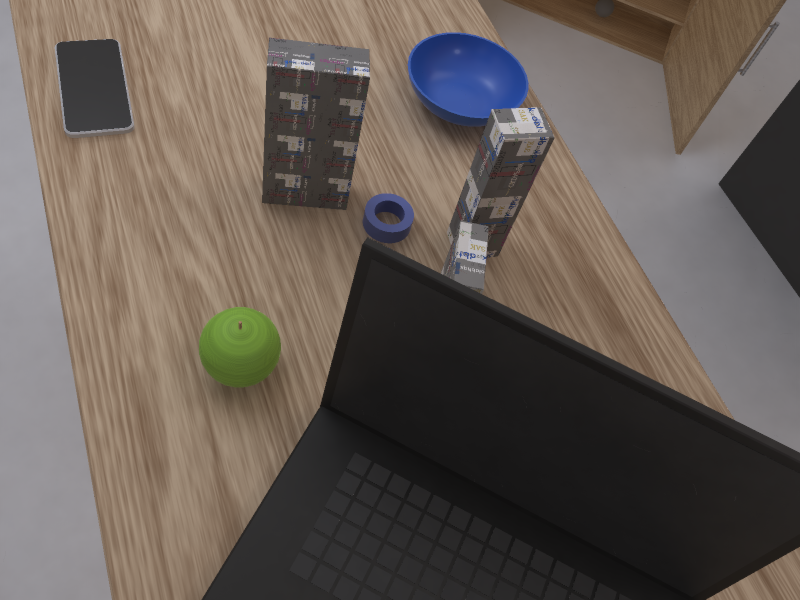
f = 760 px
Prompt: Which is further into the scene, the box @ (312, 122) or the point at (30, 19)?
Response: The point at (30, 19).

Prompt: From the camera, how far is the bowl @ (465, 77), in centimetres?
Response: 95.1 centimetres, roughly.

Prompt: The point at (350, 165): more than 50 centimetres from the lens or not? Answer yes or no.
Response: Yes

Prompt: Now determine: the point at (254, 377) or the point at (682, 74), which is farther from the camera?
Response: The point at (682, 74) is further away.

